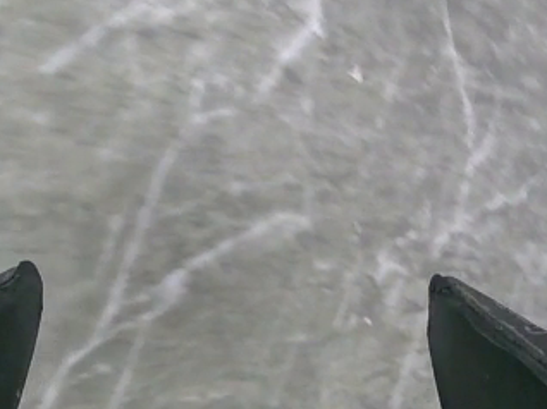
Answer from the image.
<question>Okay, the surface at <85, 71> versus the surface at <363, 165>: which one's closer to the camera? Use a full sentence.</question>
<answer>Of the surface at <85, 71> and the surface at <363, 165>, the lower depth value goes to the surface at <85, 71>.</answer>
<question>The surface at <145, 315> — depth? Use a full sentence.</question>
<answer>The surface at <145, 315> sits 34.3 cm from the camera.</answer>
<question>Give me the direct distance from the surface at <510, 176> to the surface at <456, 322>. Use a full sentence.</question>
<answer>The distance separating the surface at <510, 176> and the surface at <456, 322> is roughly 37.9 cm.</answer>
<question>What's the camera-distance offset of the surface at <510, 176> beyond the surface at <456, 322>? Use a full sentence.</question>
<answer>Behind the surface at <456, 322>, at a greater camera distance, sits the surface at <510, 176>, by 35.2 cm.</answer>
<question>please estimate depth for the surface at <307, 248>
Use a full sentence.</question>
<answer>As far as I can tell, the surface at <307, 248> is 39.4 cm from the camera.</answer>
